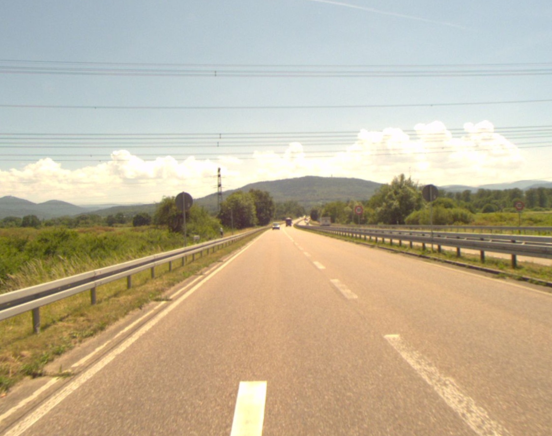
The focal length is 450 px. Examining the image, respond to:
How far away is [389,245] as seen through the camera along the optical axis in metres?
23.3

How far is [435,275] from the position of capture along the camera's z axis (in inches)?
461

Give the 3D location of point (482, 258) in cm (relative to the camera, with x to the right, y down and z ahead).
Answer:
(649, 129, 1402)

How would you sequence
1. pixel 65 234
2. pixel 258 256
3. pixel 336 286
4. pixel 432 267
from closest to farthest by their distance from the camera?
1. pixel 336 286
2. pixel 432 267
3. pixel 258 256
4. pixel 65 234

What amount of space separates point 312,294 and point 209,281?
174 inches

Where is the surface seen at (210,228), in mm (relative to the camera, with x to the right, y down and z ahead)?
(-5510, 916, 37406)

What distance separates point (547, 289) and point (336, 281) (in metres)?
4.47

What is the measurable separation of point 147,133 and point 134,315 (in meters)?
38.7

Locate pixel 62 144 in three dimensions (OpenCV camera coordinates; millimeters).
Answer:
(-22787, -7765, 47852)

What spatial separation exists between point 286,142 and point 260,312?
1840 inches

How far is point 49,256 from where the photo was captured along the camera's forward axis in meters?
36.1

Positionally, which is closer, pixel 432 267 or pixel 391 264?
pixel 432 267

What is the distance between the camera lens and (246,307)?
8.82m

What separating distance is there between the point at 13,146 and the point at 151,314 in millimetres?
47509

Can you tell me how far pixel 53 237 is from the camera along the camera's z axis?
4003 centimetres

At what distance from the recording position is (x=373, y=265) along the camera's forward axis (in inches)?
561

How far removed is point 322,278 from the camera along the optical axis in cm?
1161

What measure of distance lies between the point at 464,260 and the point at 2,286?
22.0 metres

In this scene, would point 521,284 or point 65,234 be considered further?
point 65,234

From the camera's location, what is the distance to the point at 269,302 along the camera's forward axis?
9.32m

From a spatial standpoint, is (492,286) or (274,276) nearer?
(492,286)

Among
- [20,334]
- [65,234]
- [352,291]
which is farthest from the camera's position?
[65,234]

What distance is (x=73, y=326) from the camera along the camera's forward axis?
699cm
